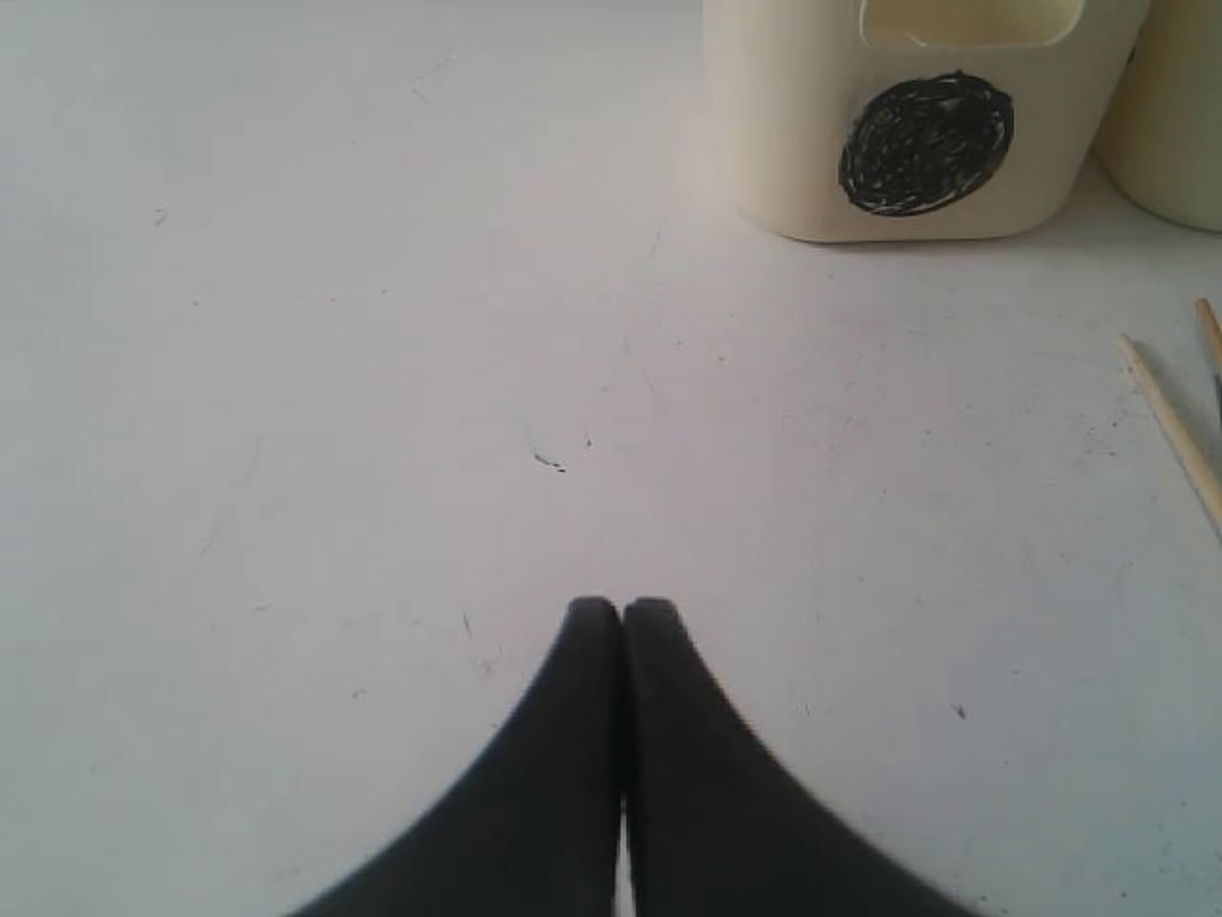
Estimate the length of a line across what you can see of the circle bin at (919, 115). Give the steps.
Real size ≈ 15.7 cm
Opposite edges: (715, 121), (1098, 121)
Size in pixels = 1098 - 715 = 383 px
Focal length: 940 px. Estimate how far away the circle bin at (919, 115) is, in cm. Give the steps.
Depth = focal length × real size / size in pixels = 940 × 15.7 / 383 = 38.5 cm
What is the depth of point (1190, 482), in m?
0.311
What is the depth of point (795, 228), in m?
0.415
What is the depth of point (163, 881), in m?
0.218
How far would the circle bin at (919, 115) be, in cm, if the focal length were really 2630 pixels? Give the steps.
Depth = focal length × real size / size in pixels = 2630 × 15.7 / 383 = 107.8 cm
